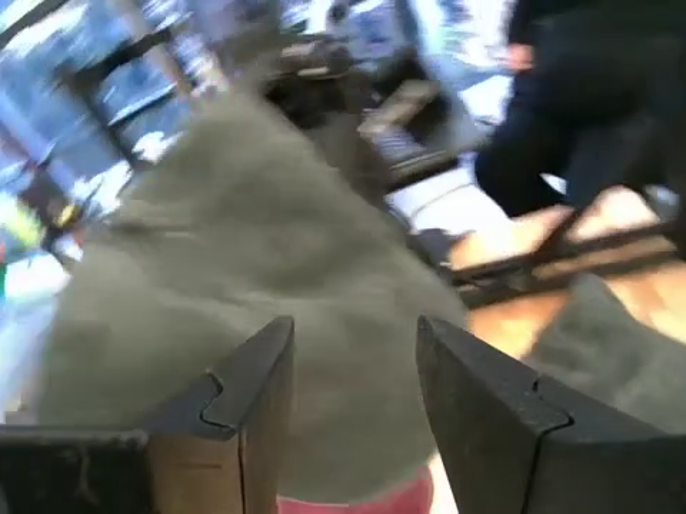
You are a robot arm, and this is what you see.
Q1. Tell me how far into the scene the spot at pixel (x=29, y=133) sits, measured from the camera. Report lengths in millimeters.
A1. 2985

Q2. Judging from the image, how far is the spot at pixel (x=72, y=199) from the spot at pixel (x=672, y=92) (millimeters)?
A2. 2795

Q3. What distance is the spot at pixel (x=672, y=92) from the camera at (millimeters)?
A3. 500

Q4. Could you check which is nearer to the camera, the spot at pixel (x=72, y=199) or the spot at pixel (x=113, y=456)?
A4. spot at pixel (x=113, y=456)

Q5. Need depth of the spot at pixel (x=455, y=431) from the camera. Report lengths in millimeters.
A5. 89

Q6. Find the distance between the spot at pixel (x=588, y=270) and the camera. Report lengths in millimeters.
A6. 677

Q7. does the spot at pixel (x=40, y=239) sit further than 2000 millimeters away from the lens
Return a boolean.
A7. true

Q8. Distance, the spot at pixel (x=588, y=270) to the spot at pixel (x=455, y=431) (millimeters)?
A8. 671

